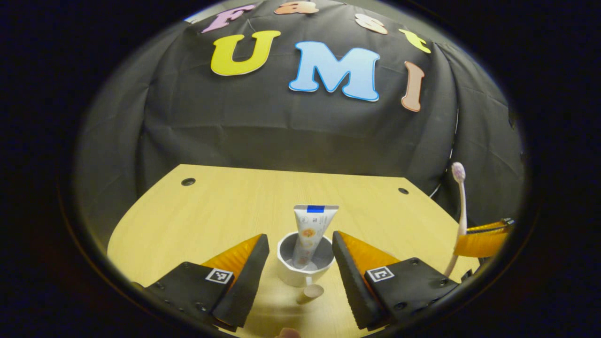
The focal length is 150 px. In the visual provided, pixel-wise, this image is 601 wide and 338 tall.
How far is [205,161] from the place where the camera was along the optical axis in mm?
604

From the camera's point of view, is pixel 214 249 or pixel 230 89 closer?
pixel 214 249

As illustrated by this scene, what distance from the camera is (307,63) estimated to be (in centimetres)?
42.9

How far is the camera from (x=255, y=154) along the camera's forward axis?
2.003 ft

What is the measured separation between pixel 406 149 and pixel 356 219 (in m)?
0.531

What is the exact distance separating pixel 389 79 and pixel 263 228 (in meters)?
0.811

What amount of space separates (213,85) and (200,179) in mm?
445

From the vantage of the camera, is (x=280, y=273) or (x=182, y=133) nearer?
(x=280, y=273)

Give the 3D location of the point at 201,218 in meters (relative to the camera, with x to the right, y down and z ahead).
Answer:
(-0.254, 0.128, 0.311)

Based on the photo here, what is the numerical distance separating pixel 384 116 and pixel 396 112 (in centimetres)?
8.0

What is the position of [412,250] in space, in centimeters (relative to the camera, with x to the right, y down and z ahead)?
(31.0, 23.8, 27.3)

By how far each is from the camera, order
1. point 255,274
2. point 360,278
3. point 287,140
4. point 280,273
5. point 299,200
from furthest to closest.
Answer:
point 287,140 → point 299,200 → point 280,273 → point 255,274 → point 360,278

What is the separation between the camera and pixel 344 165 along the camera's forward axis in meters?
0.662

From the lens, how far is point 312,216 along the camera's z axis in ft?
0.521

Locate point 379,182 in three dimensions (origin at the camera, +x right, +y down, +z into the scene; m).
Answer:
(0.384, 0.044, 0.659)

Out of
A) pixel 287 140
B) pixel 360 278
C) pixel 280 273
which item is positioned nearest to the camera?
pixel 360 278

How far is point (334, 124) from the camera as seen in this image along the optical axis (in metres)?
0.571

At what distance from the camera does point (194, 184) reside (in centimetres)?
44.5

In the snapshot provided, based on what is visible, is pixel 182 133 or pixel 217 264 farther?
pixel 182 133

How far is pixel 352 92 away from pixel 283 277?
68.9 centimetres

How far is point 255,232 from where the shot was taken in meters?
0.311

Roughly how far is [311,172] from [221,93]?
1.811 ft

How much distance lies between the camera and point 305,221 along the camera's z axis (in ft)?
0.526
